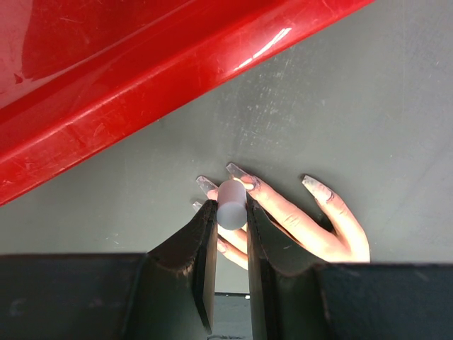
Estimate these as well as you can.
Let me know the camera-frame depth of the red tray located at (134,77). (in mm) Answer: 75
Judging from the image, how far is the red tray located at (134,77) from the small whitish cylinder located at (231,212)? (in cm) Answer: 8.0
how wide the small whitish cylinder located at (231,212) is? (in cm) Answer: 1.3
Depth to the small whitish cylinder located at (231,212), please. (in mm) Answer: 135
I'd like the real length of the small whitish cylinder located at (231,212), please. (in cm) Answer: 2.7
